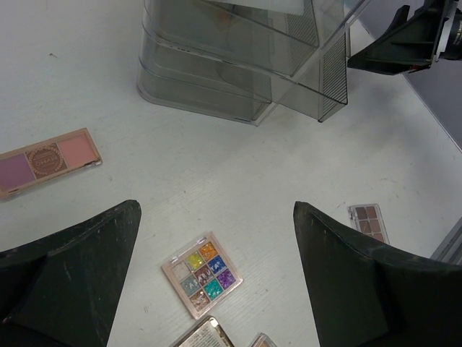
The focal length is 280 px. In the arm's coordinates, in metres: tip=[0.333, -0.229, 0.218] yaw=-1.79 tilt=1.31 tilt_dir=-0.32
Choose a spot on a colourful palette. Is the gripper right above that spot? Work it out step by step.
Colourful palette: pixel (201, 275)
Where the gripper would land: (162, 256)
Offset right in the image ≈ 0.045 m
Offset up in the image ≈ -0.019 m
Image right, in the arm's axes = (cos(yaw), sin(yaw)) = (cos(-1.79), sin(-1.79)) = (-0.217, -0.976)
Image up, in the arm's axes = (-sin(yaw), cos(yaw)) = (0.976, -0.217)
Move = offset right × image right + offset up × image up = 0.045 × (-0.217, -0.976) + (-0.019) × (0.976, -0.217) = (-0.028, -0.040) m
New position = tip + move = (0.333, -0.229) + (-0.028, -0.040) = (0.305, -0.269) m
Length of the move = √((-0.028)² + (-0.040)²) = 0.049 m
Lined up (within 0.02 m)? 0.049 ≥ 0.02, so no
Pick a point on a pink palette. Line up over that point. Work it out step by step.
Pink palette: pixel (47, 160)
Where the gripper would land: (162, 256)
Offset right in the image ≈ -0.136 m
Offset up in the image ≈ 0.096 m
Image right, in the arm's axes = (cos(yaw), sin(yaw)) = (cos(-1.79), sin(-1.79)) = (-0.217, -0.976)
Image up, in the arm's axes = (-sin(yaw), cos(yaw)) = (0.976, -0.217)
Move = offset right × image right + offset up × image up = -0.136 × (-0.217, -0.976) + 0.096 × (0.976, -0.217) = (0.123, 0.112) m
New position = tip + move = (0.333, -0.229) + (0.123, 0.112) = (0.456, -0.117) m
Length of the move = √(0.123² + 0.112²) = 0.166 m
Lined up to begin with (within 0.02 m)? 0.166 ≥ 0.02, so no
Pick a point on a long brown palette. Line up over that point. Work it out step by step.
Long brown palette: pixel (368, 222)
Where the gripper would land: (162, 256)
Offset right in the image ≈ 0.304 m
Offset up in the image ≈ 0.064 m
Image right, in the arm's axes = (cos(yaw), sin(yaw)) = (cos(-1.79), sin(-1.79)) = (-0.217, -0.976)
Image up, in the arm's axes = (-sin(yaw), cos(yaw)) = (0.976, -0.217)
Move = offset right × image right + offset up × image up = 0.304 × (-0.217, -0.976) + 0.064 × (0.976, -0.217) = (-0.004, -0.311) m
New position = tip + move = (0.333, -0.229) + (-0.004, -0.311) = (0.329, -0.540) m
Length of the move = √((-0.004)² + (-0.311)²) = 0.311 m
Lined up to begin with (within 0.02 m)? 0.311 ≥ 0.02, so no
